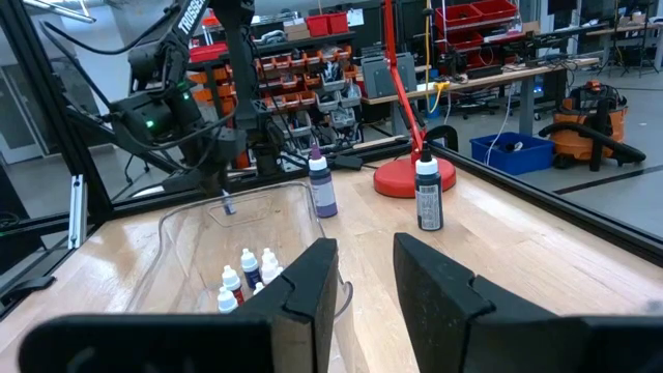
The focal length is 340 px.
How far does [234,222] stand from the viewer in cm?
60.3

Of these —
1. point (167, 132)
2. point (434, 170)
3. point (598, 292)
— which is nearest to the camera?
point (598, 292)

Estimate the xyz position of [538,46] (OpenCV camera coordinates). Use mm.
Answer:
(1863, -1288, 3023)

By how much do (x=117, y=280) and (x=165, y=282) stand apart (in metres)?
0.089

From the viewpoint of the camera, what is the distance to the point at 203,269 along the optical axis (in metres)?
0.466

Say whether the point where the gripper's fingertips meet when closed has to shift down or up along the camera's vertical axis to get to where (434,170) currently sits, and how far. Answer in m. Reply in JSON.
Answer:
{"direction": "up", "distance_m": 0.041}

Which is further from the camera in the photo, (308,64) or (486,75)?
(486,75)

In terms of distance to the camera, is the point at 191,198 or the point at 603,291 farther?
the point at 191,198

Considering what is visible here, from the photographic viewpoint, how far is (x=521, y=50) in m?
3.141

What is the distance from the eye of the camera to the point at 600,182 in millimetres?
1888

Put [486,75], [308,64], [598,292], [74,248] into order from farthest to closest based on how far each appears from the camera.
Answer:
[486,75], [308,64], [74,248], [598,292]

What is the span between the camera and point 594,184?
1.890 meters

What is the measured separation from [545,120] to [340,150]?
2.359 m

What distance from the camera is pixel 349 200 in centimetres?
60.6

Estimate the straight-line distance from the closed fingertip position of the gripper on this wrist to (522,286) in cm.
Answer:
29.5

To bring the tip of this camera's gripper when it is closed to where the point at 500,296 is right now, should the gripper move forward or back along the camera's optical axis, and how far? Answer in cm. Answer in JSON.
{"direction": "back", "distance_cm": 4.5}

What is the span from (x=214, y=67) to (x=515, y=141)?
2140mm

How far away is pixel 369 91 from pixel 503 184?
5.913 feet

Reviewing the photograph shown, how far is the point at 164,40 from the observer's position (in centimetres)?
48.5

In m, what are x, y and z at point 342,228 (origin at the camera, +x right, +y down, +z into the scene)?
(0.013, 0.062, 0.510)

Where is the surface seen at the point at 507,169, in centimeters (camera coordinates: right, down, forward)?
(109.0, -11.4, 209.6)

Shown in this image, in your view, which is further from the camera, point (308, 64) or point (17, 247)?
point (308, 64)

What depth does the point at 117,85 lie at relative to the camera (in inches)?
139.16

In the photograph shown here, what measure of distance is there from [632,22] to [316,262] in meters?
5.018

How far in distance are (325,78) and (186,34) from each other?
1.616 m

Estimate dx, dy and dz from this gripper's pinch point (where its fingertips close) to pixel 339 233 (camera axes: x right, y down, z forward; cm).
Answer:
(-0.2, 5.0, 38.9)

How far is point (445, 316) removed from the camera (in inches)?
2.67
